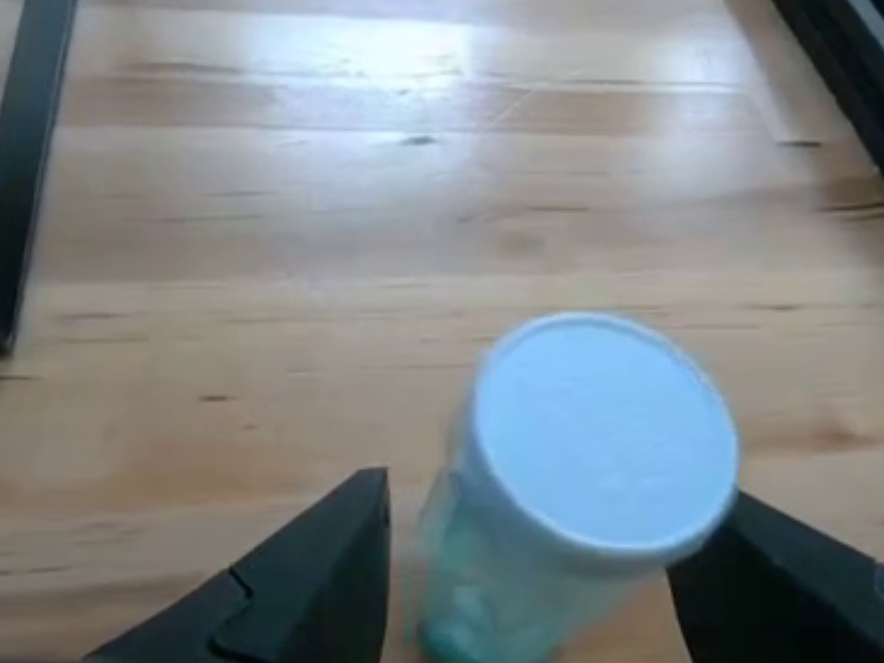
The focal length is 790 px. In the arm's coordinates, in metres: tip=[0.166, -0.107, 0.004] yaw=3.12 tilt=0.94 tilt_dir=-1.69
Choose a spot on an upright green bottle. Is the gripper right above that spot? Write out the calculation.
Upright green bottle: pixel (558, 509)
Going straight down, the gripper lands at: (540, 498)
Offset right in the picture ≈ -0.008 m, after correcting for the viewing angle (in raw pixels, the point is right of the landing spot)
Offset up in the picture ≈ -0.016 m
Picture right, in the arm's axes = (cos(yaw), sin(yaw)) = (cos(3.12), sin(3.12)) = (-1.000, 0.022)
Picture up, in the arm's axes = (-sin(yaw), cos(yaw)) = (-0.022, -1.000)
Move = offset right × picture right + offset up × picture up = -0.008 × (-1.000, 0.022) + (-0.016) × (-0.022, -1.000) = (0.008, 0.016) m
Target = tip + move = (0.166, -0.107) + (0.008, 0.016) = (0.174, -0.091) m
Distance to move = √(0.008² + 0.016²) = 0.018 m
Lined up (within 0.02 m)? 0.018 < 0.02, so yes
